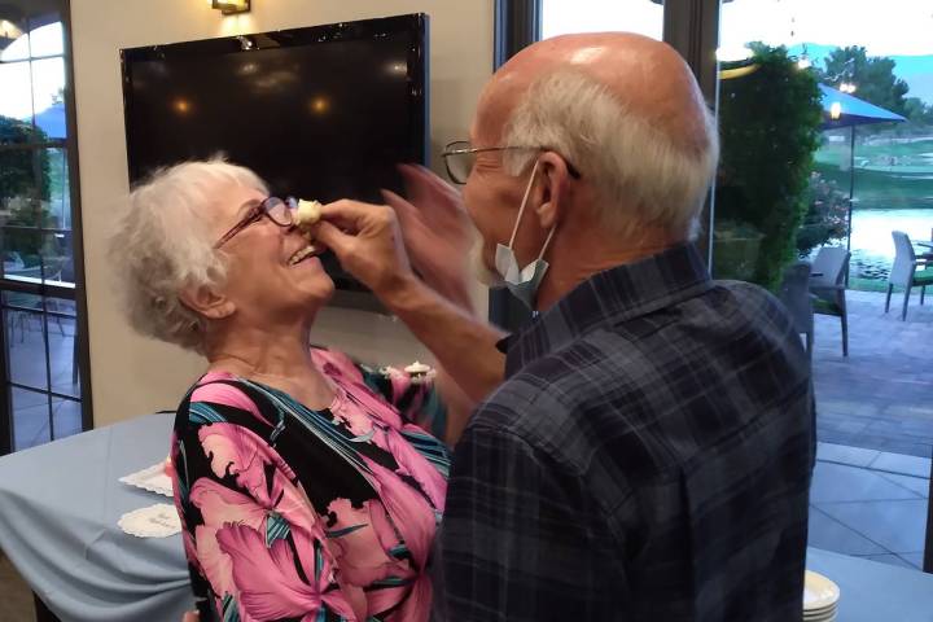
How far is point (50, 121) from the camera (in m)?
3.939
